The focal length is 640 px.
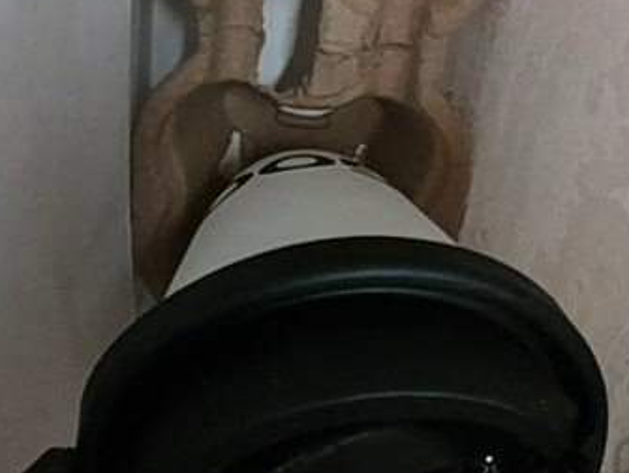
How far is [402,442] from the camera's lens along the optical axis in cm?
7.9

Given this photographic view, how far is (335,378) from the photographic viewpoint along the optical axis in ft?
0.247

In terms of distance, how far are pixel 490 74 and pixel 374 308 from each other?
136mm

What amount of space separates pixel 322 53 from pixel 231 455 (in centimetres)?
14.3

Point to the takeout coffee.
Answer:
(306, 218)

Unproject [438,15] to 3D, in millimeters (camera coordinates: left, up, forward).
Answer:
(-38, 66, 184)

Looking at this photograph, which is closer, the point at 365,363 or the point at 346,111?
the point at 365,363

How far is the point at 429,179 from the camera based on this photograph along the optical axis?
21.0 cm

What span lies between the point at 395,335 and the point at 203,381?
0.025 m

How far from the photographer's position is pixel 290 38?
0.197 m

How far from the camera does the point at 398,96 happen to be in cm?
19.9

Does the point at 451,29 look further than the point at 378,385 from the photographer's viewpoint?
Yes

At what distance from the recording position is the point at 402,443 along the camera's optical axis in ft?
0.258

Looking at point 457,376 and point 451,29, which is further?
point 451,29

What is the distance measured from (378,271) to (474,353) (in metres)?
0.017

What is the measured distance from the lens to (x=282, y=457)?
0.255ft

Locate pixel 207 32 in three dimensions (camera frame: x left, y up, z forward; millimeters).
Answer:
(33, 63, 191)

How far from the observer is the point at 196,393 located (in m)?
0.080
